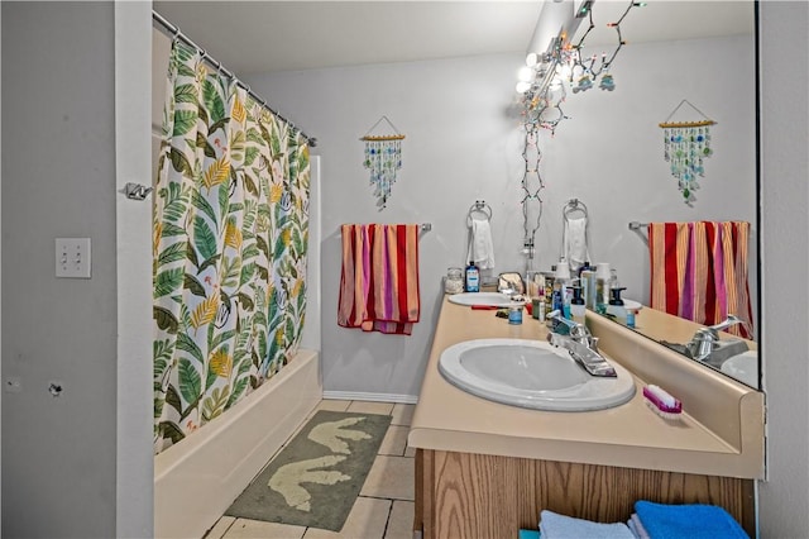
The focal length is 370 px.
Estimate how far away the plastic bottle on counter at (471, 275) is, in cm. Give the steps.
Opposite edges: (472, 261), (472, 292)
Actual size ≈ 20.2 cm
Size in pixels = 292 - 261 = 31 px
Distance from the camera = focal length · actual size / size in pixels = 370 · 20.2 / 31 = 241.1 cm
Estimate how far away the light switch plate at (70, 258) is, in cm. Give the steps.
Opposite edges: (73, 237), (73, 278)
Actual size ≈ 11.1 cm
Size in pixels = 278 - 237 = 41 px
Distance from the camera = focal length · actual size / size in pixels = 370 · 11.1 / 41 = 100.2 cm
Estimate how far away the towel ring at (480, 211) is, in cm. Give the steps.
Opposite edges: (485, 201), (469, 226)
Actual size ≈ 20.1 cm
Size in pixels = √((485 - 469)² + (226 - 201)²) = 30 px
Distance from the camera = focal length · actual size / size in pixels = 370 · 20.1 / 30 = 247.9 cm
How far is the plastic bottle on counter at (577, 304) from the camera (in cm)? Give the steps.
Opposite edges: (578, 285), (578, 322)
Actual size ≈ 13.5 cm
Size in pixels = 322 - 285 = 37 px
Distance from the camera = focal length · actual size / size in pixels = 370 · 13.5 / 37 = 135.0 cm
